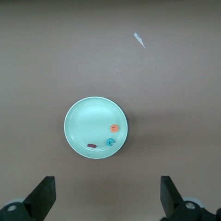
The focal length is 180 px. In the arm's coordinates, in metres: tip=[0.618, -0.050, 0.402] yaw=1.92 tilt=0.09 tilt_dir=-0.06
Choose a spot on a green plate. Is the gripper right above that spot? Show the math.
Green plate: pixel (86, 124)
Spot straight below the gripper: (121, 111)
Offset right in the picture ≈ -0.112 m
Offset up in the picture ≈ -0.048 m
Picture right, in the arm's axes = (cos(yaw), sin(yaw)) = (cos(1.92), sin(1.92)) = (-0.342, 0.940)
Picture up, in the arm's axes = (-sin(yaw), cos(yaw)) = (-0.940, -0.342)
Move = offset right × picture right + offset up × picture up = -0.112 × (-0.342, 0.940) + (-0.048) × (-0.940, -0.342) = (0.083, -0.089) m
New position = tip + move = (0.618, -0.050) + (0.083, -0.089) = (0.701, -0.139) m
Length of the move = √(0.083² + (-0.089)²) = 0.122 m
Lined up (within 0.02 m)? 0.122 ≥ 0.02, so no
